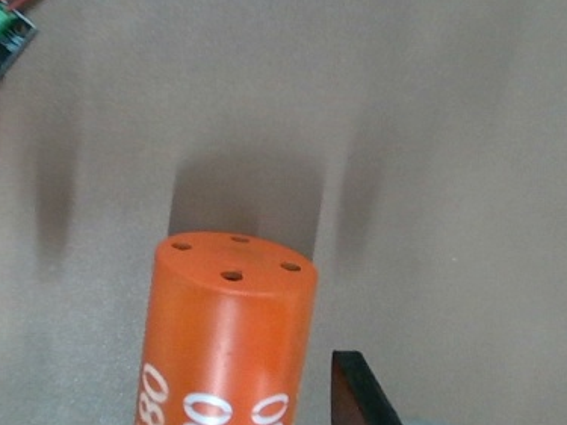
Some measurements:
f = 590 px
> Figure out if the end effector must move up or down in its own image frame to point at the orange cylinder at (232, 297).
For the jaws to point directly at the orange cylinder at (232, 297), the camera frame direction is up.
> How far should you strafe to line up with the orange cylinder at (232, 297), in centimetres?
Taken left-right from the claw, the orange cylinder at (232, 297) is located 1.9 cm to the right.
